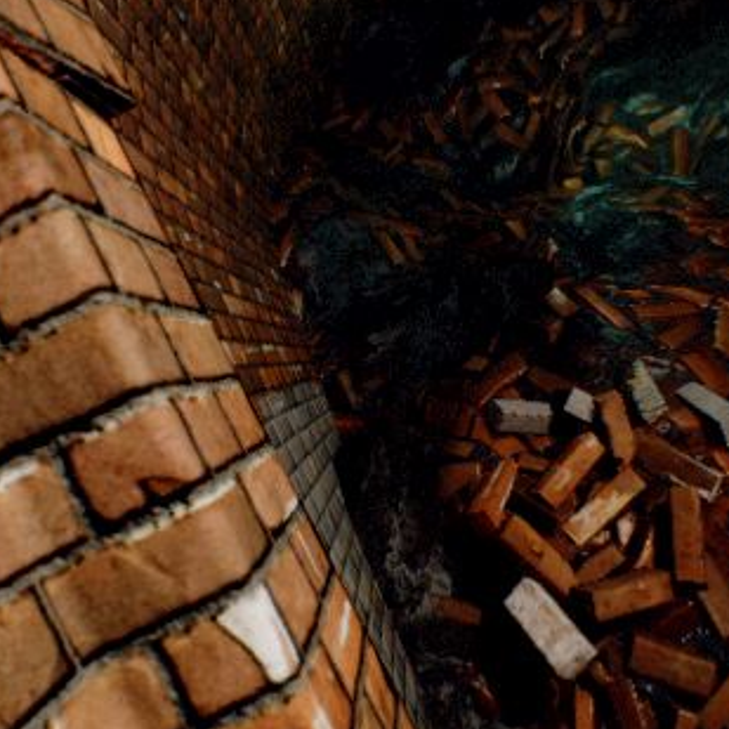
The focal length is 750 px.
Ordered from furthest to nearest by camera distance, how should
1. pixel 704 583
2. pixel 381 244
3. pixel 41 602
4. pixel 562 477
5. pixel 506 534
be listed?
pixel 381 244 → pixel 562 477 → pixel 506 534 → pixel 704 583 → pixel 41 602

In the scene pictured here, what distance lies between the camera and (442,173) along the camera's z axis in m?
5.62

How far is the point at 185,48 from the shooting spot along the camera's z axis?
2833 millimetres

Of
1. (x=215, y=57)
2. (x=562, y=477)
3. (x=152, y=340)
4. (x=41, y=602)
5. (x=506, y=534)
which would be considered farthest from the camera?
(x=215, y=57)

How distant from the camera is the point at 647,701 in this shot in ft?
7.84

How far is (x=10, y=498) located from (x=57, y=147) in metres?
0.33

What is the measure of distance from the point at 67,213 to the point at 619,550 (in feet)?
7.78

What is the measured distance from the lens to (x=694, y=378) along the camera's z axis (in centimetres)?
295

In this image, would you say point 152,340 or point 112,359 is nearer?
point 112,359

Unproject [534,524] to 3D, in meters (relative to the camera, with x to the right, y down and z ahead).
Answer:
(0.62, 0.58, 2.72)

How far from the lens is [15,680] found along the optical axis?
57 cm

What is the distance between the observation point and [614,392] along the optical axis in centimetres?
282

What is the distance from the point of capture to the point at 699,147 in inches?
175

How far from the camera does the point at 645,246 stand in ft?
12.2

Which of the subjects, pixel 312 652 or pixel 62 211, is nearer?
pixel 62 211

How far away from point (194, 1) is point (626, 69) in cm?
327

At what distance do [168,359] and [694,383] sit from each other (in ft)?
8.41

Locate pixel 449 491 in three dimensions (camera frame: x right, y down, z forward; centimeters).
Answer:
(34, 50, 297)

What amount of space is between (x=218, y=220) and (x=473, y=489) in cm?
144

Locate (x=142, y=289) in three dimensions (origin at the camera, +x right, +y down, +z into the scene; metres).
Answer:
(-0.23, -0.08, 0.78)

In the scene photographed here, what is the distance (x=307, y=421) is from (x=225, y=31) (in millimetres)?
1781

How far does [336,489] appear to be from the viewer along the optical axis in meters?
3.10
